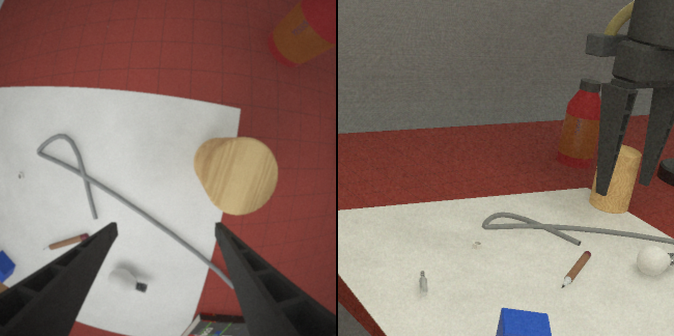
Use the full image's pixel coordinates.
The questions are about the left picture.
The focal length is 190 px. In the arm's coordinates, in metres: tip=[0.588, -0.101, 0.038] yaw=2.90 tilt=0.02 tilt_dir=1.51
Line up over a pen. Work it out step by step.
Pen: pixel (67, 242)
Spot straight below the gripper: (168, 208)
Offset right in the image ≈ -0.122 m
Offset up in the image ≈ -0.048 m
Image right, in the arm's axes = (cos(yaw), sin(yaw)) = (cos(2.90), sin(2.90)) = (-0.971, 0.239)
Image up, in the arm's axes = (-sin(yaw), cos(yaw)) = (-0.239, -0.971)
Move = offset right · image right + offset up · image up = -0.122 · (-0.971, 0.239) + (-0.048) · (-0.239, -0.971) = (0.130, 0.017) m
Goal = tip + move = (0.588, -0.101) + (0.130, 0.017) = (0.718, -0.084) m
Length of the move = √(0.130² + 0.017²) = 0.131 m
Lined up to begin with (within 0.02 m)? 0.131 ≥ 0.02, so no
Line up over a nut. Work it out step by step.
Nut: pixel (20, 176)
Spot straight below the gripper: (168, 208)
Offset right in the image ≈ -0.191 m
Offset up in the image ≈ 0.029 m
Image right, in the arm's axes = (cos(yaw), sin(yaw)) = (cos(2.90), sin(2.90)) = (-0.971, 0.239)
Image up, in the arm's axes = (-sin(yaw), cos(yaw)) = (-0.239, -0.971)
Move = offset right · image right + offset up · image up = -0.191 · (-0.971, 0.239) + 0.029 · (-0.239, -0.971) = (0.179, -0.074) m
Goal = tip + move = (0.588, -0.101) + (0.179, -0.074) = (0.767, -0.175) m
Length of the move = √(0.179² + (-0.074)²) = 0.194 m
Lined up to begin with (within 0.02 m)? 0.194 ≥ 0.02, so no
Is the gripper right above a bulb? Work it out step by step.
Bulb: pixel (124, 282)
Spot straight below the gripper: (168, 208)
Offset right in the image ≈ -0.050 m
Offset up in the image ≈ -0.082 m
Image right, in the arm's axes = (cos(yaw), sin(yaw)) = (cos(2.90), sin(2.90)) = (-0.971, 0.239)
Image up, in the arm's axes = (-sin(yaw), cos(yaw)) = (-0.239, -0.971)
Move = offset right · image right + offset up · image up = -0.050 · (-0.971, 0.239) + (-0.082) · (-0.239, -0.971) = (0.068, 0.068) m
Goal = tip + move = (0.588, -0.101) + (0.068, 0.068) = (0.656, -0.033) m
Length of the move = √(0.068² + 0.068²) = 0.096 m
Lined up (within 0.02 m)? 0.096 ≥ 0.02, so no
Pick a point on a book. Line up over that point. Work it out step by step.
Book: pixel (215, 333)
Spot straight below the gripper: (168, 208)
Offset right in the image ≈ 0.061 m
Offset up in the image ≈ -0.210 m
Image right, in the arm's axes = (cos(yaw), sin(yaw)) = (cos(2.90), sin(2.90)) = (-0.971, 0.239)
Image up, in the arm's axes = (-sin(yaw), cos(yaw)) = (-0.239, -0.971)
Move = offset right · image right + offset up · image up = 0.061 · (-0.971, 0.239) + (-0.210) · (-0.239, -0.971) = (-0.009, 0.218) m
Goal = tip + move = (0.588, -0.101) + (-0.009, 0.218) = (0.579, 0.117) m
Length of the move = √((-0.009)² + 0.218²) = 0.218 m
Lined up to begin with (within 0.02 m)? 0.218 ≥ 0.02, so no
